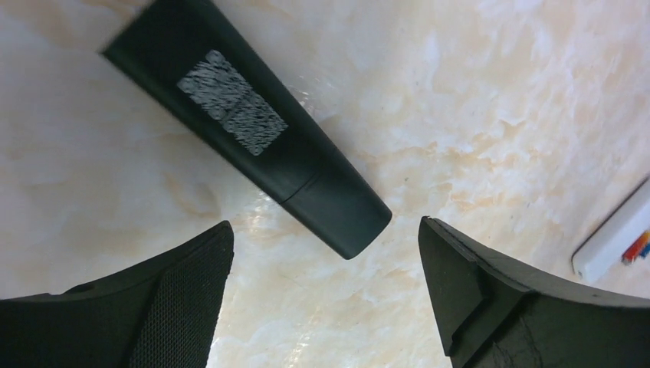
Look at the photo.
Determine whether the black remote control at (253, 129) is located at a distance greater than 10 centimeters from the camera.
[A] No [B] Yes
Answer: B
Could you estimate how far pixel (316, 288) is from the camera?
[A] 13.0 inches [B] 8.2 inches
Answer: B
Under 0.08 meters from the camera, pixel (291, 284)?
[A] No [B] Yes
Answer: A
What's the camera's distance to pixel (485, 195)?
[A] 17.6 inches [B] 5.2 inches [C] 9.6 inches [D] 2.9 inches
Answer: C
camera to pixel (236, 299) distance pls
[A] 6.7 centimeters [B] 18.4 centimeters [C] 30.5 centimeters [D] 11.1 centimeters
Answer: B
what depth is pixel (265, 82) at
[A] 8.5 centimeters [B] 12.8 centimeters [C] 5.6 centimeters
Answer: B
